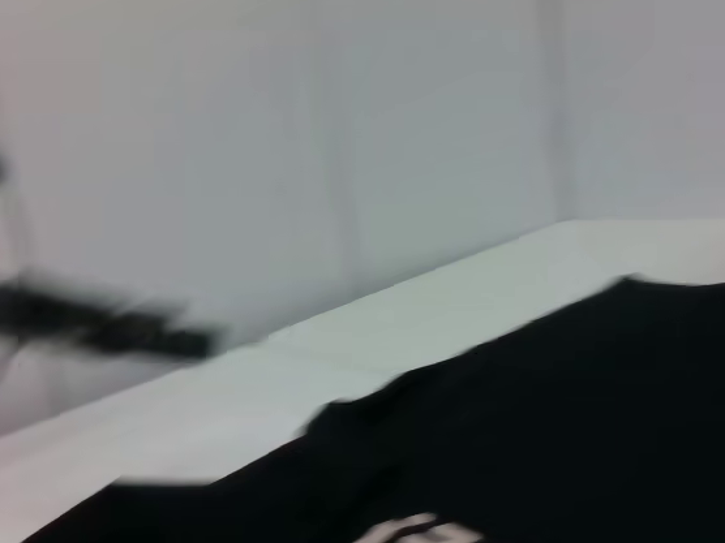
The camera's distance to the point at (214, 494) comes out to fifty-two centimetres.
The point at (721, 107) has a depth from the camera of one hundred one centimetres.
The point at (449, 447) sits fifty-four centimetres from the camera.
